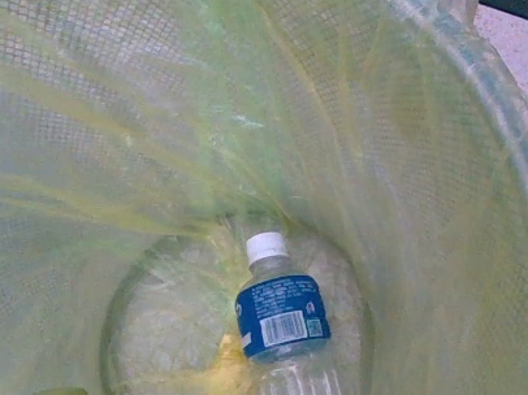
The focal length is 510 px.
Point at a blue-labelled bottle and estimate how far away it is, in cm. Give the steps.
Position in the image: (281, 315)
Edge pixels: (245, 353), (331, 335)
Size in pixels = sqrt((331 - 245)^2 + (353 - 335)^2) = 88 px
Physical size: about 6.0 cm
Depth = focal length * physical size / size in pixels = 510 * 6.0 / 88 = 34.8 cm
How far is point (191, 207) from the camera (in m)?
0.386
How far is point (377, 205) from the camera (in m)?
0.271
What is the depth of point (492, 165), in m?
0.157
